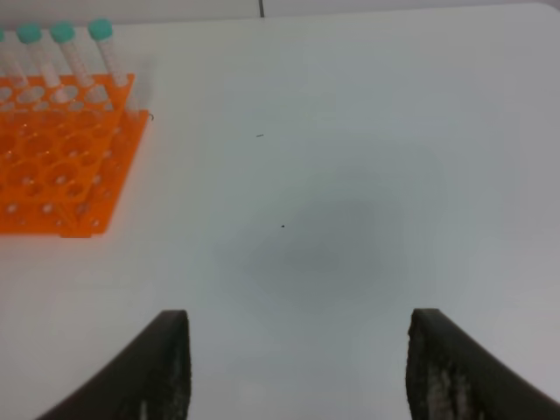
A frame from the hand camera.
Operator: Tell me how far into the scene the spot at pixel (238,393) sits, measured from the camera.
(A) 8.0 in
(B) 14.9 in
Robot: B
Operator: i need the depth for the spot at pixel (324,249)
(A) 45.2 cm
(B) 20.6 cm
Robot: A
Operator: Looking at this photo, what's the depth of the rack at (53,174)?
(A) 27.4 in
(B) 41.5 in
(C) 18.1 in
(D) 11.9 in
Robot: C
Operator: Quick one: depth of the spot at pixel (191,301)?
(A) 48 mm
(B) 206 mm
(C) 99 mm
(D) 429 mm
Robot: D
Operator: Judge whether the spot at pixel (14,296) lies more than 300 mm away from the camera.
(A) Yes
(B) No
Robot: A
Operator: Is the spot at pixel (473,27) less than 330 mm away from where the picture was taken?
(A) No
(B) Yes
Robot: A
